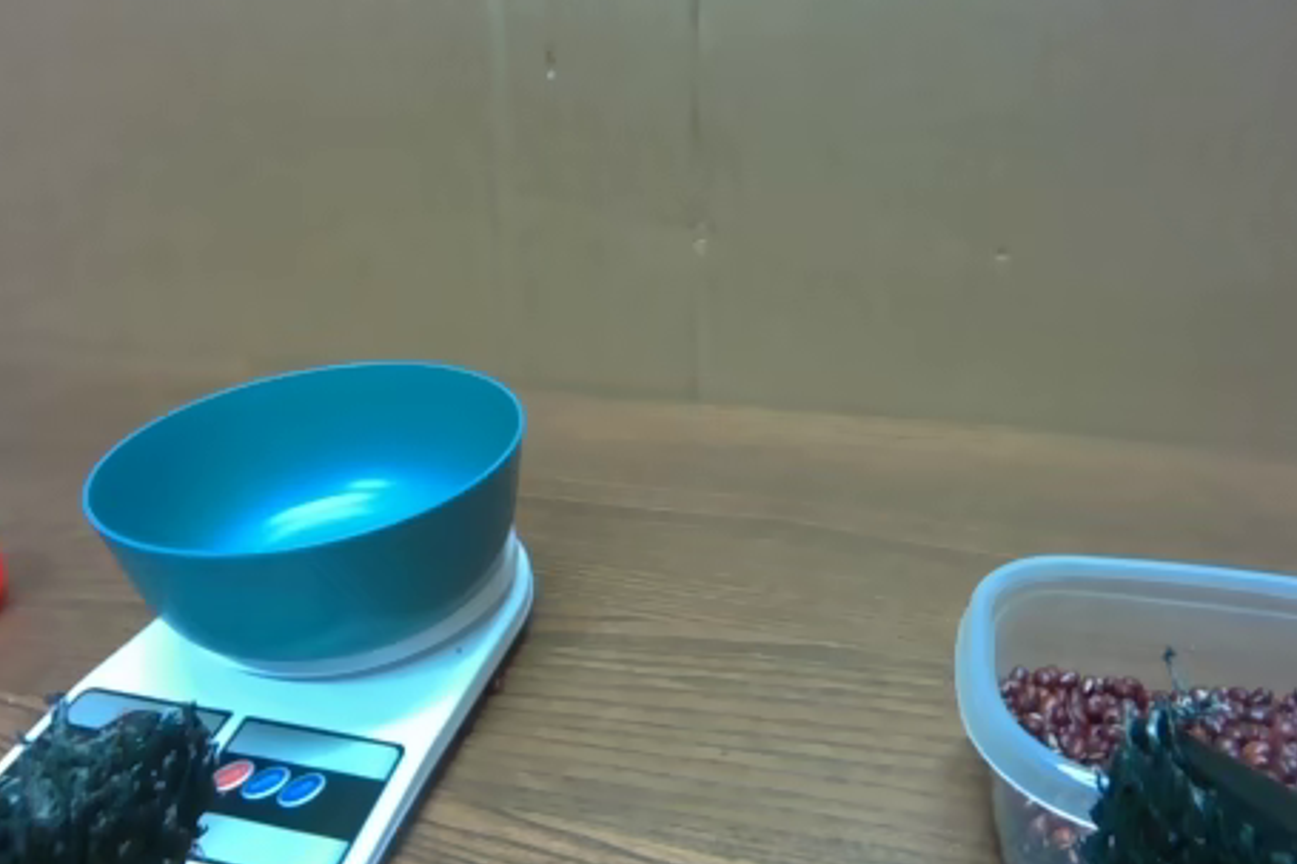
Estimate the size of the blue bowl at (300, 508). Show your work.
Actual size ≈ 13.6 cm
Edge pixels: (117, 557), (517, 477)
Size in pixels = √((517 − 117)² + (557 − 477)²) = 408 px
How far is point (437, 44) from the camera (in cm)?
60.9
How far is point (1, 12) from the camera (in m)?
0.69
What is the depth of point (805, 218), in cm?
58.7
